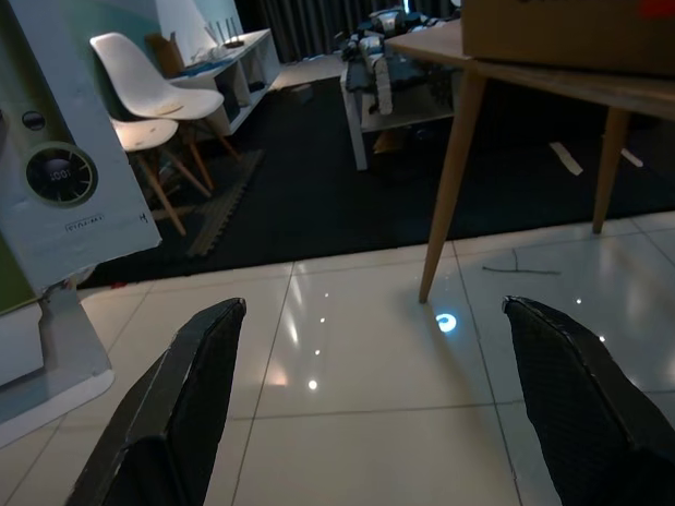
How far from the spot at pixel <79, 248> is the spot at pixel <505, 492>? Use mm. 786 millimetres
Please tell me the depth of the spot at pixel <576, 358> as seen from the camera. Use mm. 79 millimetres
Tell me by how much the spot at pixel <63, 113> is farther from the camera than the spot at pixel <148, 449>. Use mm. 223 millimetres
